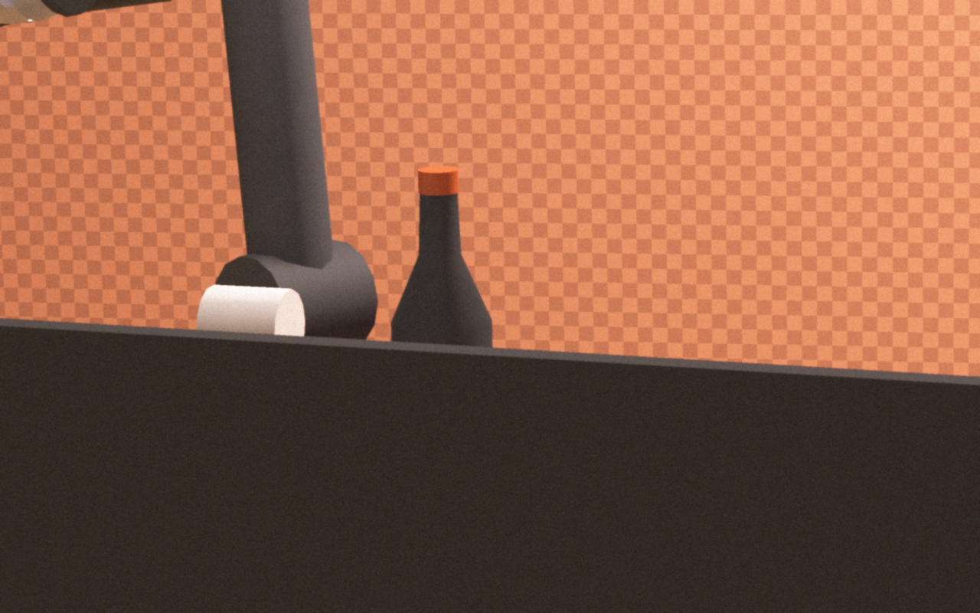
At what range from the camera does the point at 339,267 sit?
306.9 cm

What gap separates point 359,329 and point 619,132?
79.36 inches

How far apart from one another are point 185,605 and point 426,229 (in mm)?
768

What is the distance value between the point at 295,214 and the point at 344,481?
86.7cm

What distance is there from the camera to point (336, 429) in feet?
7.19

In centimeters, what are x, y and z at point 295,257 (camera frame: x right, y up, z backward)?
(-14.7, 3.7, -304.8)

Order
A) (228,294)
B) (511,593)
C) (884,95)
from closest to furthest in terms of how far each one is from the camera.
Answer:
(511,593) → (228,294) → (884,95)

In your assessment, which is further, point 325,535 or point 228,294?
point 228,294

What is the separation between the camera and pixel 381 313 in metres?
5.17

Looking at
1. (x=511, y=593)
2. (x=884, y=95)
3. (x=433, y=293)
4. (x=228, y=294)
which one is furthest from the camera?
(x=884, y=95)

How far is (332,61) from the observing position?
5.12 meters

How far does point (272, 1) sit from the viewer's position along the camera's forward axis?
9.925 feet

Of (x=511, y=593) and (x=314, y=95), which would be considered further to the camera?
(x=314, y=95)

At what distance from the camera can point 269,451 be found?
2.21 metres

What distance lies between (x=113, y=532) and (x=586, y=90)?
285.7 cm

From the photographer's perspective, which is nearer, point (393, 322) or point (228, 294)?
point (228, 294)

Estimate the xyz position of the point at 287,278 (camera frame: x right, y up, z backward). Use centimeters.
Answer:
(-15.3, 2.1, -303.3)

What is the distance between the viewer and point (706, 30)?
16.473 feet

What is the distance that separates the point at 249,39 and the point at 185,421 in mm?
848

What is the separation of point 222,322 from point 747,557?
70.2 centimetres

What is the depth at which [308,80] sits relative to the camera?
3.05 metres

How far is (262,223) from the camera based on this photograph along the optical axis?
10.000ft

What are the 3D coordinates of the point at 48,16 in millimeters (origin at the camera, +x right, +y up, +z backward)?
(-359, 236, -3268)
